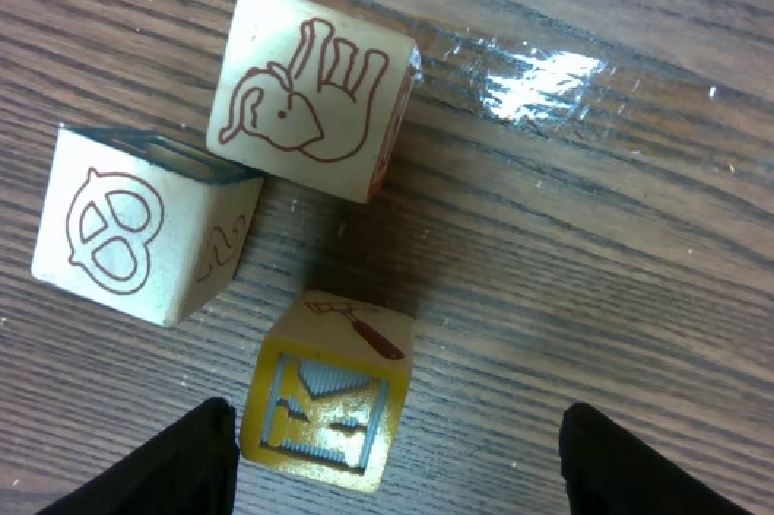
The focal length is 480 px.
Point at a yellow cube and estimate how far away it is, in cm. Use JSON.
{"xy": [330, 382], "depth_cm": 9.3}
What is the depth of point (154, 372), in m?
0.13
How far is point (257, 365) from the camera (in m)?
0.09
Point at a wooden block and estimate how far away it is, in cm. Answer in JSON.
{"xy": [148, 204], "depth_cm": 8.6}
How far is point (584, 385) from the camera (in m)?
0.12
